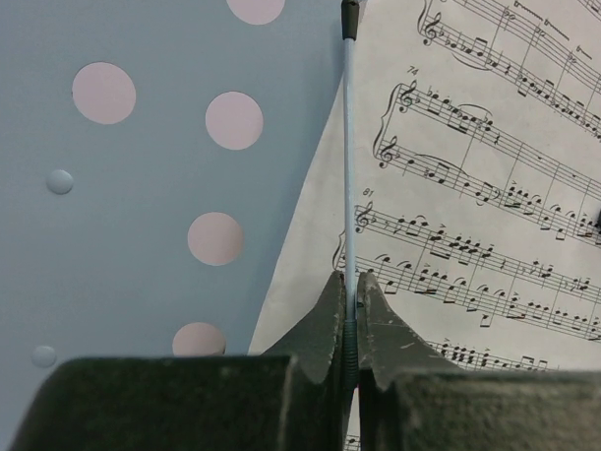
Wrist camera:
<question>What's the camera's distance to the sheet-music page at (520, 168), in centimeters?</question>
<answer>I'd say 16.6 centimeters.</answer>
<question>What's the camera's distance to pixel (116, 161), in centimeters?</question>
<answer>Estimated at 15.5 centimeters.</answer>
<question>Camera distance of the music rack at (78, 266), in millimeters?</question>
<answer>Roughly 159 millimeters from the viewpoint.</answer>
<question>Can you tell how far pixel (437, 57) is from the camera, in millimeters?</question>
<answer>Approximately 155 millimeters.</answer>
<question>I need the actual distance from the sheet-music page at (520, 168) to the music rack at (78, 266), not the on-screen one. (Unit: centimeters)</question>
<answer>Looks like 17.3 centimeters.</answer>
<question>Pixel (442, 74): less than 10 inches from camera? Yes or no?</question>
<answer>Yes.</answer>
